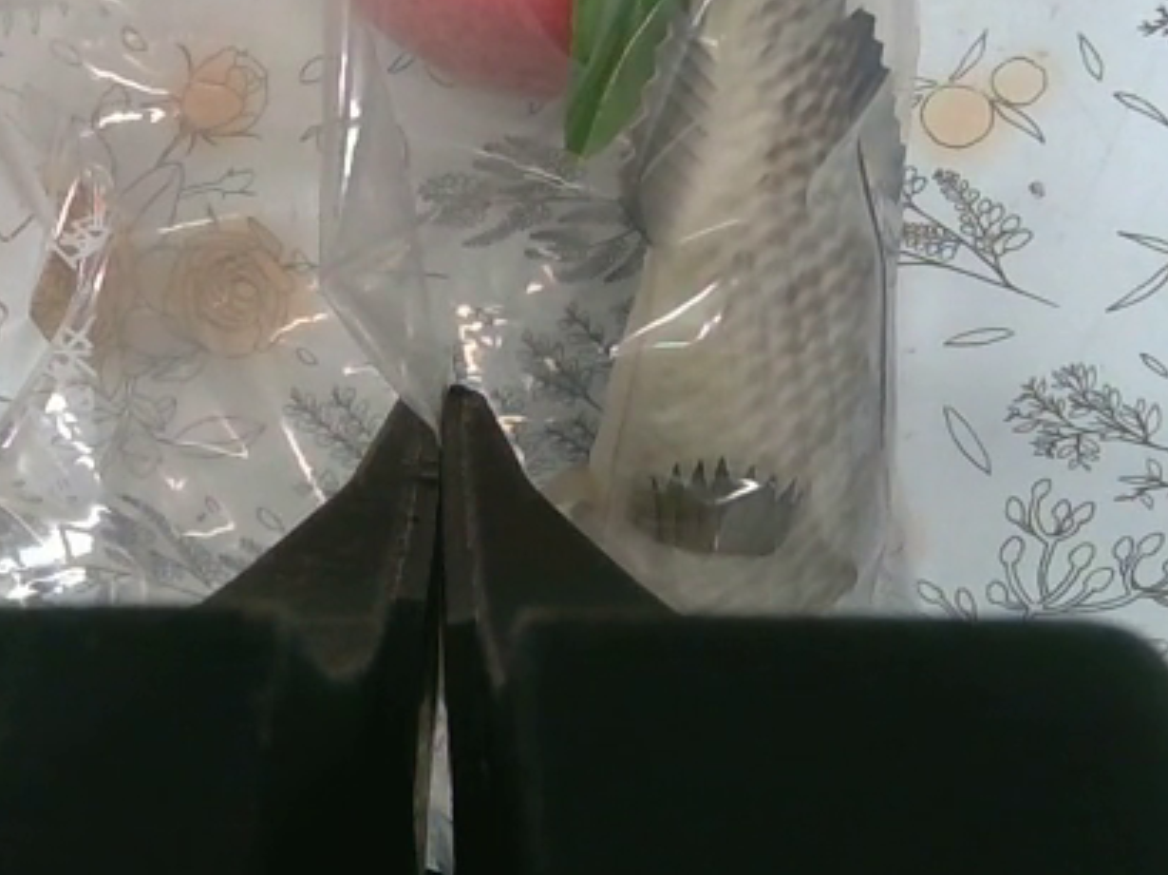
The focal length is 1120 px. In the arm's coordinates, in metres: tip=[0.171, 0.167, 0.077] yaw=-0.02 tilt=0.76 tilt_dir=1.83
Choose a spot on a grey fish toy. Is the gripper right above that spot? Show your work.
Grey fish toy: pixel (742, 460)
Going straight down, the gripper lands at: (536, 327)
Gap right in the image ≈ 0.039 m
Gap up in the image ≈ 0.001 m
Image right, in the arm's axes = (cos(yaw), sin(yaw)) = (cos(-0.02), sin(-0.02)) = (1.000, -0.020)
Image up, in the arm's axes = (-sin(yaw), cos(yaw)) = (0.020, 1.000)
Move = gap right · image right + gap up · image up = 0.039 · (1.000, -0.020) + 0.001 · (0.020, 1.000) = (0.039, 0.000) m
Target = tip + move = (0.171, 0.167) + (0.039, 0.000) = (0.210, 0.167) m
Distance to move = √(0.039² + 0.000²) = 0.039 m
Lined up (within 0.02 m)? 0.039 ≥ 0.02, so no
